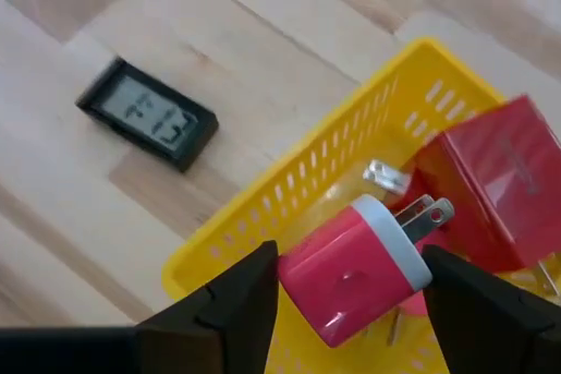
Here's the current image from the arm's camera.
Identify whether the red plug-in charger block seen at column 509, row 185 is left or right of the gripper in the image. Tell me briefly.
Hmm, right.
What's the approach-axis offset to the red plug-in charger block seen at column 509, row 185 from the fingertips? Tell me briefly.
Around 0.8 inches forward.
What's the distance between the gripper's fingertips and the pink plug-in charger block seen at column 345, row 274? Tell me briefly.
0.7 inches, roughly.
